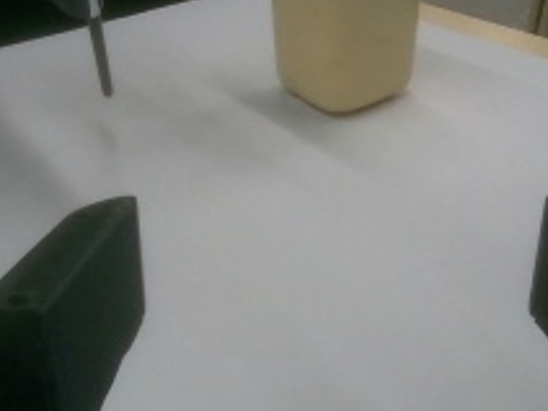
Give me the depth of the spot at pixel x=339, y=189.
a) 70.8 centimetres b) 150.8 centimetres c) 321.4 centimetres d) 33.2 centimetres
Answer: d
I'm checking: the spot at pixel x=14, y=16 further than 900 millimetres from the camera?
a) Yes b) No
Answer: b
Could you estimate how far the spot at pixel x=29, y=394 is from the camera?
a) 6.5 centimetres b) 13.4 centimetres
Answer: a
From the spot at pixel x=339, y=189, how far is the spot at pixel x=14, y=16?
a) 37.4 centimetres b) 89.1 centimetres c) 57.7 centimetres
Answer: c
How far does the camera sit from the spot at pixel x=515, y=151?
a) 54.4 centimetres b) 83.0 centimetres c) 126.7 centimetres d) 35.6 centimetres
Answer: d
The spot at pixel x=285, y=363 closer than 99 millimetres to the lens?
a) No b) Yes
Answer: a
